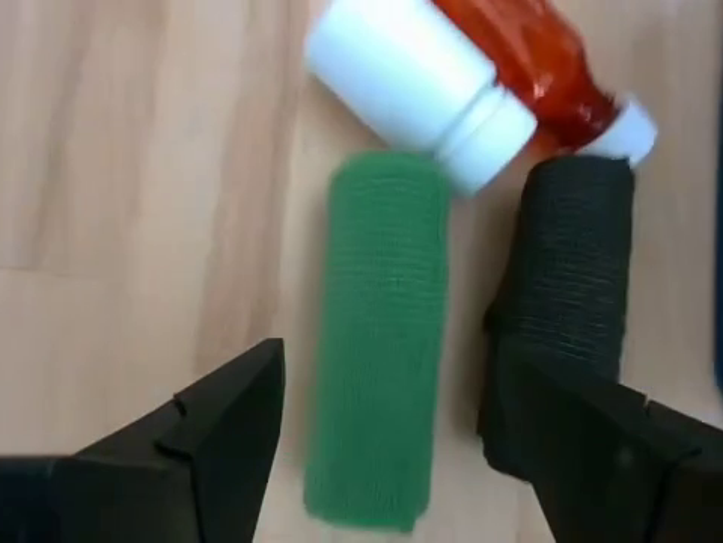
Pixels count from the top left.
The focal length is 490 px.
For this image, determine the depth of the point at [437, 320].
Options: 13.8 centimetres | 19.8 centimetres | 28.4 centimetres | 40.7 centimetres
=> 13.8 centimetres
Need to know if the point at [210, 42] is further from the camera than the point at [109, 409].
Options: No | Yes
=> Yes
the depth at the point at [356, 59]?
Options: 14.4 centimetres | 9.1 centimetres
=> 14.4 centimetres
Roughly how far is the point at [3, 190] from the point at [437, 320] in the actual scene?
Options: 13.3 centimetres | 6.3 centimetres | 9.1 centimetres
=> 13.3 centimetres
